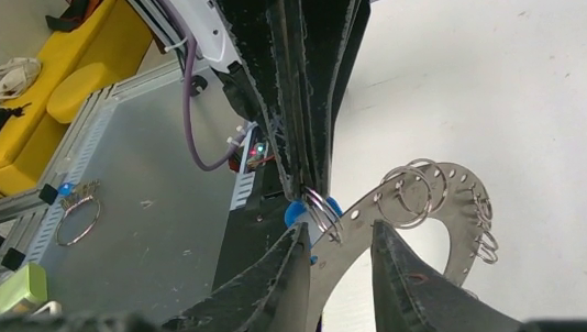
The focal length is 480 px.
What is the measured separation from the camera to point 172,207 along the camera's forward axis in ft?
2.17

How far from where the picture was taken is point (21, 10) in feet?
9.96

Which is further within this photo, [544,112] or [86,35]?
[86,35]

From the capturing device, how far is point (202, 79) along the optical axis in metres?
0.84

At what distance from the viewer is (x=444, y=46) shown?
0.60m

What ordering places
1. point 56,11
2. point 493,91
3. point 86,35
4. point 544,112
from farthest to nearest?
point 56,11 > point 86,35 > point 493,91 > point 544,112

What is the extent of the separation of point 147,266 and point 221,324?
569 mm

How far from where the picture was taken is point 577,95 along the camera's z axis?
44.9 cm

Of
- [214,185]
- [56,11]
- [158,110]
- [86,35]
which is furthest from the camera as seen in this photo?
[56,11]

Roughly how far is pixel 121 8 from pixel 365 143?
2974 millimetres

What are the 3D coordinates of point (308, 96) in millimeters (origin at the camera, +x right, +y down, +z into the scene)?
(5, -21, 146)

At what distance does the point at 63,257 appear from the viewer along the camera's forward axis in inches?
27.98

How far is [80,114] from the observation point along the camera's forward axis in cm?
102.1

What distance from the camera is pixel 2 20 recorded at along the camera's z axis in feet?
9.57

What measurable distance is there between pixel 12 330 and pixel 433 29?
26.16 inches

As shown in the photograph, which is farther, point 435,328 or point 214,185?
point 214,185

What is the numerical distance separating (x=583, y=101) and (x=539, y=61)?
8.3 cm

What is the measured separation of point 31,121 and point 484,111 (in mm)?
2398

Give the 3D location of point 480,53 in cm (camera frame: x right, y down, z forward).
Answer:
(22.8, -13.7, 55.6)

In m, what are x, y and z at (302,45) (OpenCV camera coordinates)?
(0.003, -0.034, 0.137)

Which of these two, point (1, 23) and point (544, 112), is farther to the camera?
point (1, 23)

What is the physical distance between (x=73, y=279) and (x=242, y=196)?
0.875 feet

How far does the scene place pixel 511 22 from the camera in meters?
0.56
